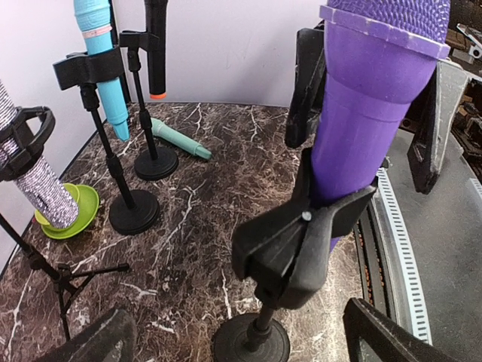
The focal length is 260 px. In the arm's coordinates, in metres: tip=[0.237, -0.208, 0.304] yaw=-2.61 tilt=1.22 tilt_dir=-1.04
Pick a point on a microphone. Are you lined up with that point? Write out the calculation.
Microphone: at (93, 13)
Going straight down, the gripper lands: below the picture
Error right in the picture ≈ -0.165 m
Error up in the picture ≈ 0.268 m
Picture right, in the arm's axes = (cos(yaw), sin(yaw)) = (cos(-2.61), sin(-2.61)) = (-0.862, -0.507)
Picture up, in the arm's axes = (-sin(yaw), cos(yaw)) = (0.507, -0.862)
Move = error right · picture right + error up · picture up = -0.165 · (-0.862, -0.507) + 0.268 · (0.507, -0.862) = (0.278, -0.147) m
Target = tip + move = (0.237, -0.208) + (0.278, -0.147) = (0.515, -0.355) m
Distance to move = √(0.278² + (-0.147)²) = 0.314 m
Lined up (within 0.02 m)? 0.314 ≥ 0.02, so no
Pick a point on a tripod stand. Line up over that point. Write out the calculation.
Tripod stand: at (61, 275)
Going straight down, the gripper lands: below the picture
Error right in the picture ≈ -0.270 m
Error up in the picture ≈ 0.099 m
Picture right, in the arm's axes = (cos(yaw), sin(yaw)) = (cos(-2.61), sin(-2.61)) = (-0.862, -0.507)
Picture up, in the arm's axes = (-sin(yaw), cos(yaw)) = (0.507, -0.862)
Move = error right · picture right + error up · picture up = -0.270 · (-0.862, -0.507) + 0.099 · (0.507, -0.862) = (0.283, 0.052) m
Target = tip + move = (0.237, -0.208) + (0.283, 0.052) = (0.520, -0.156) m
Distance to move = √(0.283² + 0.052²) = 0.288 m
Already lined up (within 0.02 m)? 0.288 ≥ 0.02, so no
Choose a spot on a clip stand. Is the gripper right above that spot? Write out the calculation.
Clip stand: at (134, 211)
Going straight down, the gripper lands: below the picture
Error right in the picture ≈ -0.207 m
Error up in the picture ≈ 0.278 m
Picture right, in the arm's axes = (cos(yaw), sin(yaw)) = (cos(-2.61), sin(-2.61)) = (-0.862, -0.507)
Picture up, in the arm's axes = (-sin(yaw), cos(yaw)) = (0.507, -0.862)
Move = error right · picture right + error up · picture up = -0.207 · (-0.862, -0.507) + 0.278 · (0.507, -0.862) = (0.319, -0.135) m
Target = tip + move = (0.237, -0.208) + (0.319, -0.135) = (0.556, -0.343) m
Distance to move = √(0.319² + (-0.135)²) = 0.346 m
Lined up (within 0.02 m)? 0.346 ≥ 0.02, so no
